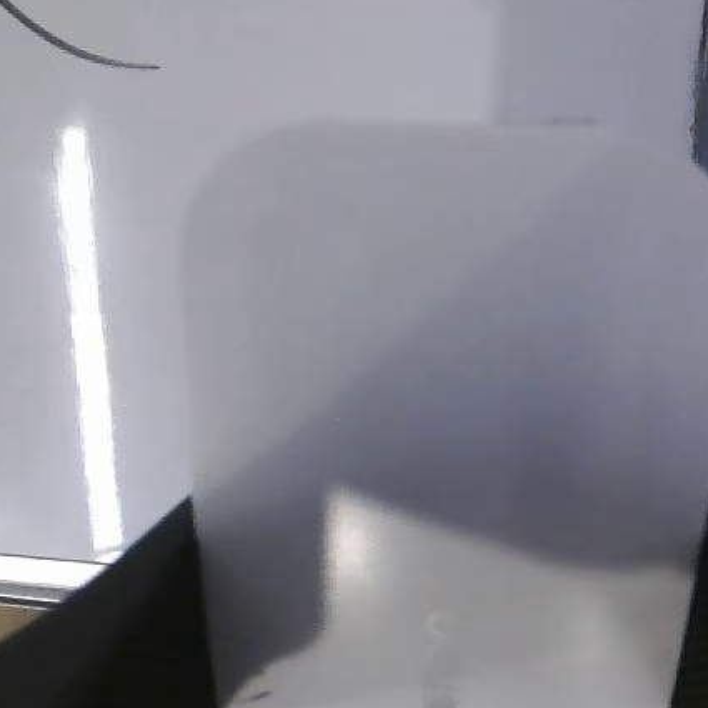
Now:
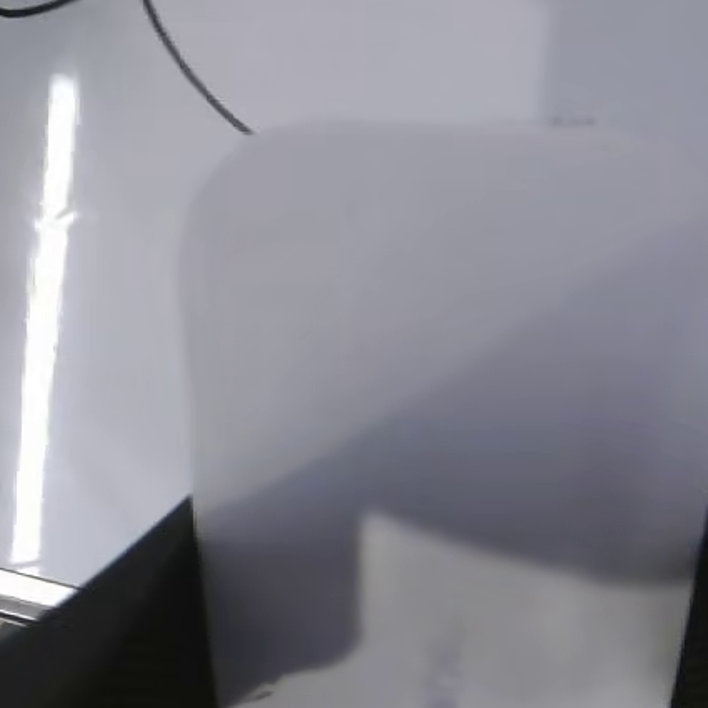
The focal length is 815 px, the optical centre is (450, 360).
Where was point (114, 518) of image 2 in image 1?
[35, 490]
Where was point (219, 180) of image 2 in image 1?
[62, 118]
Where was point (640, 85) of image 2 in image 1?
out of view
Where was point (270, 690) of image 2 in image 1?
moved
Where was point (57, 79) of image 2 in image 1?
out of view
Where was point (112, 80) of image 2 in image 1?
out of view
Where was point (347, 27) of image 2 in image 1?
out of view
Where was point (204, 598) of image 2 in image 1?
on the gripper
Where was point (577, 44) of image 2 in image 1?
out of view
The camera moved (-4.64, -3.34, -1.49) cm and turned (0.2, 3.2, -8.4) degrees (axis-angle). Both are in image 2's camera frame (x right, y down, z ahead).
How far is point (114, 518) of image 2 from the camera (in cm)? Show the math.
In image 1: (35, 490)
Lens distortion: small
Without the rotation = (35, 490) rotated by (-0.2, -3.2, 8.4) degrees = (-40, 430)
Shift in x = -40 − 114 = -154 px
Pixels from centre = -40 − 450 = -490 px
Depth = (focal length × move right − pixels from centre × move ahead) / shift = (815 × (-4.64) − (-490) × (-1.49)) / (-154) = (-3781.6 − 730.1) / (-154) = -4511.7 / (-154) = 29.3 cm
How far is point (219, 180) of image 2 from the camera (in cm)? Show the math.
In image 1: (62, 118)
Lens distortion: small
Without the rotation = (62, 118) rotated by (-0.2, -3.2, 8.4) degrees = (46, 56)
Shift in x = 46 − 219 = -173 px
Pixels from centre = 46 − 450 = -404 px
Depth = (focal length × move right − pixels from centre × move ahead) / shift = (815 × (-4.64) − (-404) × (-1.49)) / (-173) = (-3781.6 − 601.96) / (-173) = -4383.56 / (-173) = 25.3 cm
